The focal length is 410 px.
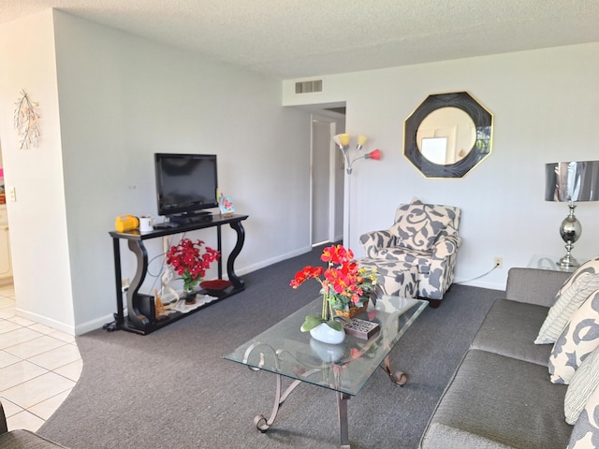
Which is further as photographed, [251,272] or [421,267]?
[251,272]

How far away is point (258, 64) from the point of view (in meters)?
4.40

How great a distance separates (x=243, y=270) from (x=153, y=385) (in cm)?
250

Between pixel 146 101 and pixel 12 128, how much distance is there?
1023 millimetres

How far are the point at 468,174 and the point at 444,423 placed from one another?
3.49 metres

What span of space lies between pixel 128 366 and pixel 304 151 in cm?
398

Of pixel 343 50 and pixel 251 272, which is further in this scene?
pixel 251 272

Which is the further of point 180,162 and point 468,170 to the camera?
point 468,170

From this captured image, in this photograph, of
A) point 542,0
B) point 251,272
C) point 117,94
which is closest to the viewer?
point 542,0

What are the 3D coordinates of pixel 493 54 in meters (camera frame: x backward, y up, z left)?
(-4.07, 1.68, -1.92)

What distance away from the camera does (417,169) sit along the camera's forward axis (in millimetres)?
4578

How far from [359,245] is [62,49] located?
3.59 m

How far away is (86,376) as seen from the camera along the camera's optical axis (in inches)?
99.3

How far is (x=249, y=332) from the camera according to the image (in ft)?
10.4

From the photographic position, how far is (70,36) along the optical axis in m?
2.95

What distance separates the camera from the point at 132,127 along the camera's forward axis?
135 inches

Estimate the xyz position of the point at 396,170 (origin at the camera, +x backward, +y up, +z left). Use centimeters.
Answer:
(-472, 62, -111)

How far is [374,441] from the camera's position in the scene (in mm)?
1920

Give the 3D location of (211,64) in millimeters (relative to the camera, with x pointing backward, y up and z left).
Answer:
(-4176, 1630, 898)

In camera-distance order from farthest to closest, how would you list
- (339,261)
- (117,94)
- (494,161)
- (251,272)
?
(251,272)
(494,161)
(117,94)
(339,261)

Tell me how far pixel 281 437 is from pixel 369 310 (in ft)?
2.81

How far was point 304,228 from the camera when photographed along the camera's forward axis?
6.05m

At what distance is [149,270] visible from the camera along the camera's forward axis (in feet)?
12.1
